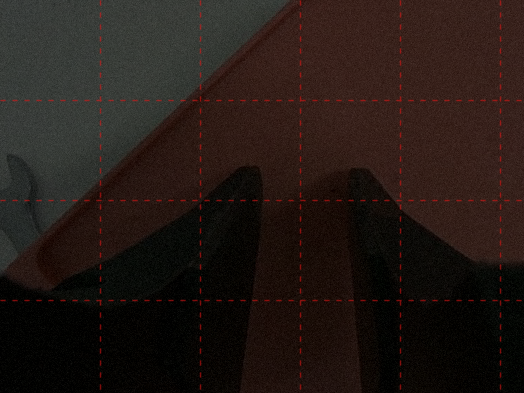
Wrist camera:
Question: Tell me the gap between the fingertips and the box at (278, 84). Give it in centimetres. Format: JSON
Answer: {"answer_cm": 2.7}

